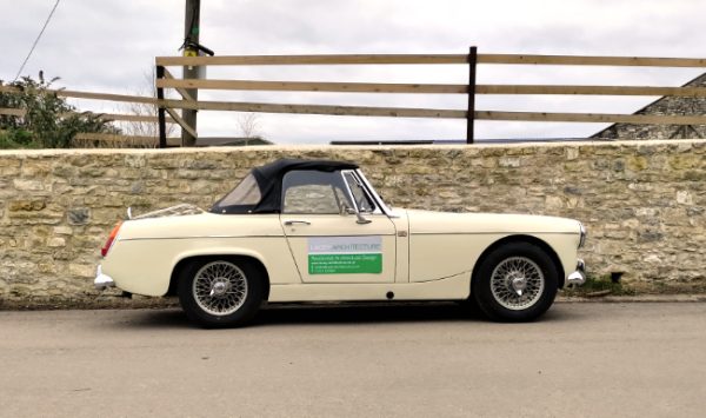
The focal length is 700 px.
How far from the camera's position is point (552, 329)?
6328mm

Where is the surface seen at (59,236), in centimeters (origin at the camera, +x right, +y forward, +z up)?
(-357, 848, -33)

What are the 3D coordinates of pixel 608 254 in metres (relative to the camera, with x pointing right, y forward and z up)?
(3.25, 8.85, -0.58)

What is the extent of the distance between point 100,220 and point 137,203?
0.48 metres

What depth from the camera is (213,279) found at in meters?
6.46

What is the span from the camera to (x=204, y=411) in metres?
4.02

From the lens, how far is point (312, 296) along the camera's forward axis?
21.3 feet

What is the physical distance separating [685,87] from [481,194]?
12.0 feet

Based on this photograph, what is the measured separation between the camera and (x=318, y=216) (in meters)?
6.57

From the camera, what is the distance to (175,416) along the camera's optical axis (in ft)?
12.9

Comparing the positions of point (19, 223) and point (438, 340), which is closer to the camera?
point (438, 340)

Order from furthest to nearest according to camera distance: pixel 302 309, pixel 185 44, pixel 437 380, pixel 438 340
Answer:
pixel 185 44 > pixel 302 309 > pixel 438 340 > pixel 437 380

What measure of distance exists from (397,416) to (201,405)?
3.82 ft

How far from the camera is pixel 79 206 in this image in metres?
8.53

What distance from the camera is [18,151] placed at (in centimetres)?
859

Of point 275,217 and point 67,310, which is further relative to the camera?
point 67,310

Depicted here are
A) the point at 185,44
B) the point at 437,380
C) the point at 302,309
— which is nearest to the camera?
the point at 437,380

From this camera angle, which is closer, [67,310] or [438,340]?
[438,340]

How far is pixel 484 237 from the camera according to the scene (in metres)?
6.55

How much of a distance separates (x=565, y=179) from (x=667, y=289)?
1.84 meters

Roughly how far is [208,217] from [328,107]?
4.08 m

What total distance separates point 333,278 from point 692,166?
5246mm

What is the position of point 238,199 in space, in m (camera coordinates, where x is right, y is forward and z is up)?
(-1.11, 6.75, 0.09)
